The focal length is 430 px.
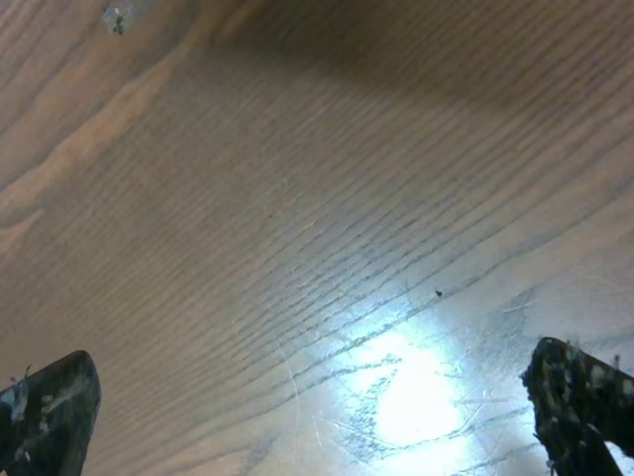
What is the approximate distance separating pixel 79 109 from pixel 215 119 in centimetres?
7.6

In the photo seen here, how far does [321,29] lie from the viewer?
0.633ft

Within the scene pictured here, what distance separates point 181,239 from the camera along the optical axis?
22.6 cm

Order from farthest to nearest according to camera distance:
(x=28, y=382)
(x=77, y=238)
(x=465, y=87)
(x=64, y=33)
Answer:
(x=77, y=238) > (x=64, y=33) > (x=465, y=87) > (x=28, y=382)

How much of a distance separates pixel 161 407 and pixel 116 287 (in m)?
0.077

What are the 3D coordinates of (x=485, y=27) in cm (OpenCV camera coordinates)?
(7.1, -8.9, 18.3)

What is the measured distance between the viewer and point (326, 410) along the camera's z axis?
23.5cm

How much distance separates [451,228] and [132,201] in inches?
6.46

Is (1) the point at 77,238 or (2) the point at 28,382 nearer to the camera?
(2) the point at 28,382

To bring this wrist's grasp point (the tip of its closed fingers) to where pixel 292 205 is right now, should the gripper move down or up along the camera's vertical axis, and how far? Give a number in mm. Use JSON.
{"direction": "up", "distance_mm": 51}

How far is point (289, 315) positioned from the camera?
226mm

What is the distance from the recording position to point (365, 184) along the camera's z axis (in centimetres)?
20.6

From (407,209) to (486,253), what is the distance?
1.66 inches

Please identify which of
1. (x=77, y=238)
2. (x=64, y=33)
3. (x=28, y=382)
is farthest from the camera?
(x=77, y=238)

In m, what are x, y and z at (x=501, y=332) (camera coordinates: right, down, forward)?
(0.089, 0.046, 0.211)

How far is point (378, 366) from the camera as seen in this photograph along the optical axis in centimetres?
22.5

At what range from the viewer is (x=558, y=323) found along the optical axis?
0.206 meters

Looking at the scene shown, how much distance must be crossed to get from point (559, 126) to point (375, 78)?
0.082m

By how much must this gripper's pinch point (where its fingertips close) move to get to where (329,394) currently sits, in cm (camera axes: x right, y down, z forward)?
(1.0, 5.0, 13.8)

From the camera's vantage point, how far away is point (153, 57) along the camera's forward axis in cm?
20.7

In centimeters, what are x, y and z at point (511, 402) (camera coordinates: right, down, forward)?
(9.8, 8.3, 21.8)

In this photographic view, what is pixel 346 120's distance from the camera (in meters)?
0.200

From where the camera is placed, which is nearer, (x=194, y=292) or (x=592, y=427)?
(x=592, y=427)

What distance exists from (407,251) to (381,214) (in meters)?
0.022

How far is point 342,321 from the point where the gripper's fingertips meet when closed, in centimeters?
12.9

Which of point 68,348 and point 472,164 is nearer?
point 472,164

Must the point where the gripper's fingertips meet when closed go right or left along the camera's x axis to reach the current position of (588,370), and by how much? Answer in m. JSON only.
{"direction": "right", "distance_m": 0.052}
